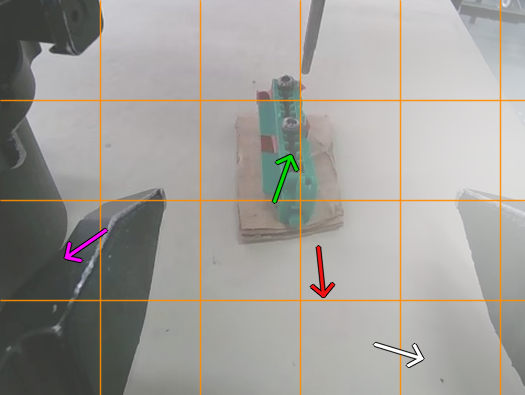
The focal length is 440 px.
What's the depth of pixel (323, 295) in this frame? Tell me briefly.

Looks like 10 cm.

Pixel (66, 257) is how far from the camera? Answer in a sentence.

It's about 7 cm away.

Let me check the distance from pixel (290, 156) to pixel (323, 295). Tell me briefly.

Somewhere around 4 cm.

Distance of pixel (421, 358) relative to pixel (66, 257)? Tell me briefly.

~7 cm

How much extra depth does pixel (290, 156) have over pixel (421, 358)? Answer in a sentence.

It's 2 cm deeper.

